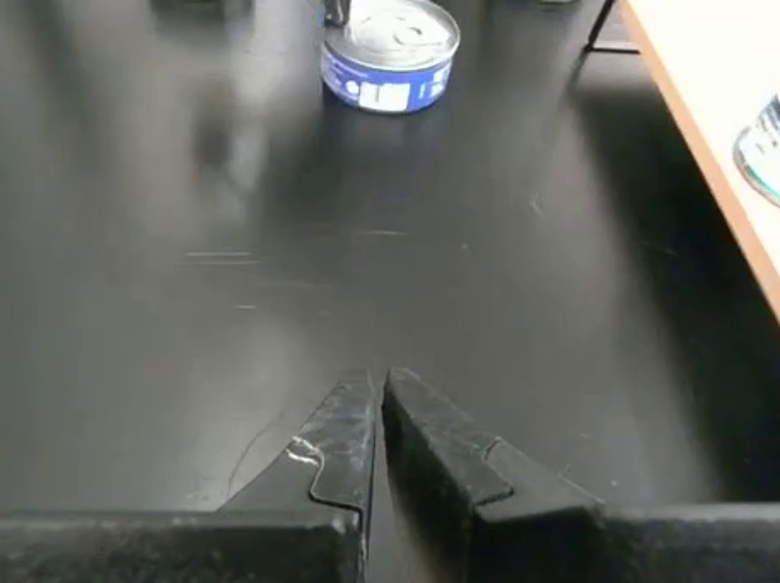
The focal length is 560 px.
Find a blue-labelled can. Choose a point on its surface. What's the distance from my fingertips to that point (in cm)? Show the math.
Where the fingertips would meet: at (390, 396), depth ≈ 10.9 cm
Blue-labelled can: at (390, 55), depth ≈ 33.1 cm
Ahead = object depth − fingertip depth = 33.1 − 10.9 = 22.2 cm
Right of the fingertips ≈ 2.1 cm
Down from the fingertips ≈ -16.6 cm
Distance = √(ahead² + right² + down²) = √(22.2² + 2.1² + (-16.6)²) = 27.8 cm
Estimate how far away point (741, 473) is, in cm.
23.0
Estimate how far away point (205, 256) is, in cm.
27.7
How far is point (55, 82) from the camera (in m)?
0.346
